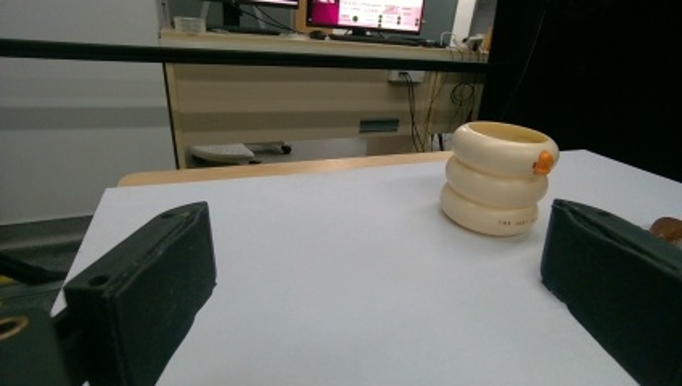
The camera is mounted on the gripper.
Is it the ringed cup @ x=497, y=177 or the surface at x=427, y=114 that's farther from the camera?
The surface at x=427, y=114.
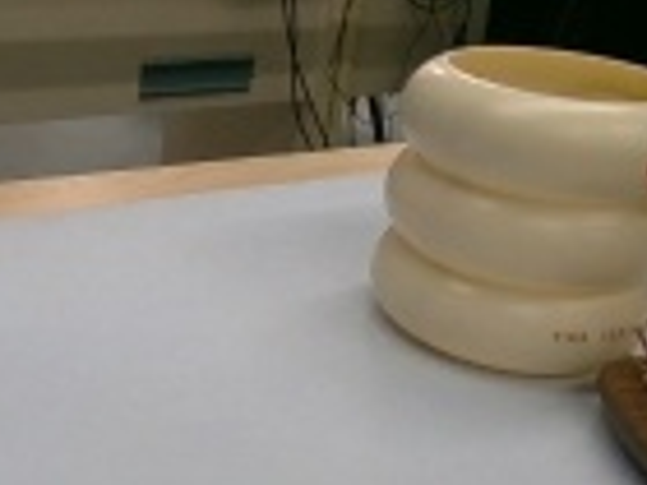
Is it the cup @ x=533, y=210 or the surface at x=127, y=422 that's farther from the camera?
The cup @ x=533, y=210.
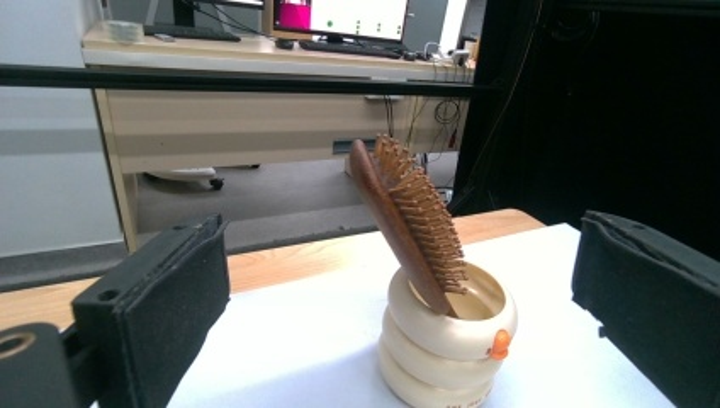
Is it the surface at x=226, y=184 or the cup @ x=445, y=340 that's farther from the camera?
The surface at x=226, y=184.
